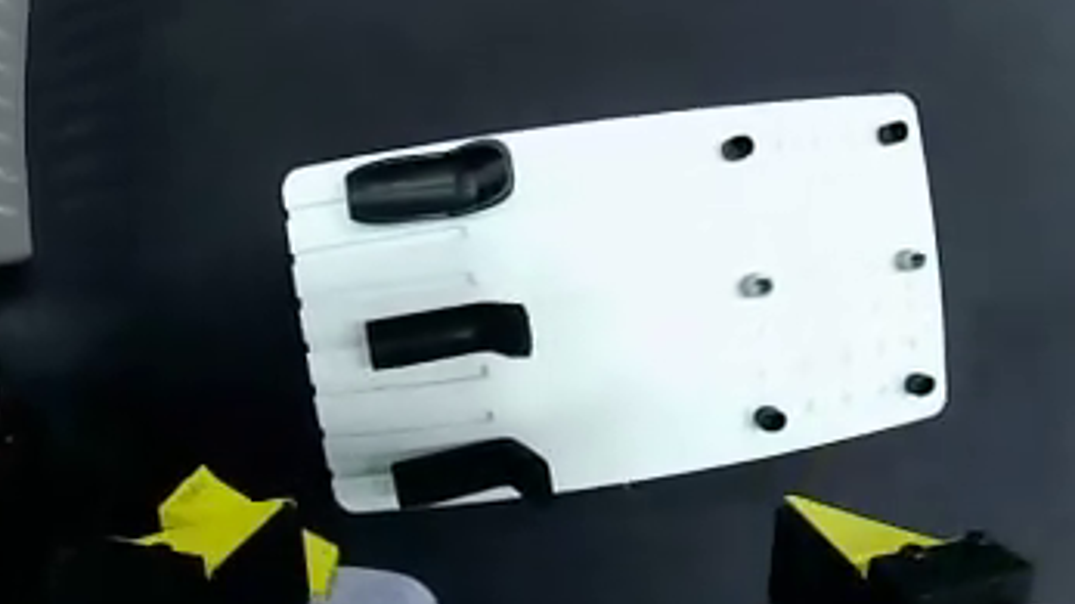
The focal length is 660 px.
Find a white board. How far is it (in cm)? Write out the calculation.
Location: (630, 240)
Opposite edges: (597, 126), (643, 479)
Size in the image = √((643 − 597)² + (479 − 126)²) = 356 px
Actual size ≈ 15.4 cm
Distance = focal length × actual size ÷ size in the image = 660 × 15.4 ÷ 356 = 28.6 cm
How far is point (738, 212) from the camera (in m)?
0.276
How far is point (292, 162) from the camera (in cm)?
27.3
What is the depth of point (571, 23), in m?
0.275
